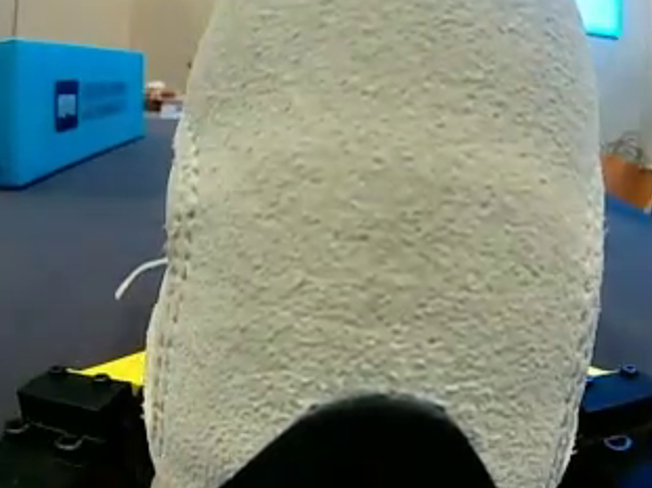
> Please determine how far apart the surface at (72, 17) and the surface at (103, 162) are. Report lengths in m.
~2.203 metres
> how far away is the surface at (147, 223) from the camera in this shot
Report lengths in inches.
It's about 11.8 inches away.
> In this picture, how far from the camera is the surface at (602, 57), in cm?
Its depth is about 177.4 centimetres.
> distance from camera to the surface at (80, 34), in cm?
Around 204.5 centimetres.
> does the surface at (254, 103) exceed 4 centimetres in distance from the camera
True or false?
true
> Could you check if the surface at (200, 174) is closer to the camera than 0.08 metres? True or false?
true
